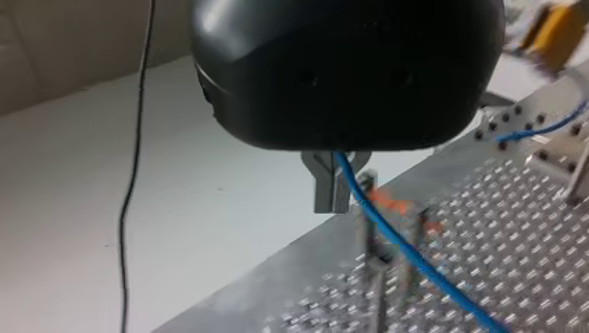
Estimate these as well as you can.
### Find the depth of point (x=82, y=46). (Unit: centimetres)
The camera is 220.0 centimetres from point (x=82, y=46).

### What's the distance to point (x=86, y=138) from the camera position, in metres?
It's roughly 1.863 metres from the lens.

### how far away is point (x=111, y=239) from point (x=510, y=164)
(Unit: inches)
48.8 inches

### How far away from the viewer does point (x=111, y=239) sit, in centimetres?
Roughly 135.5 centimetres.

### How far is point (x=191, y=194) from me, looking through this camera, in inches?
About 59.1 inches.

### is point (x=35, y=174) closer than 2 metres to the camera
yep

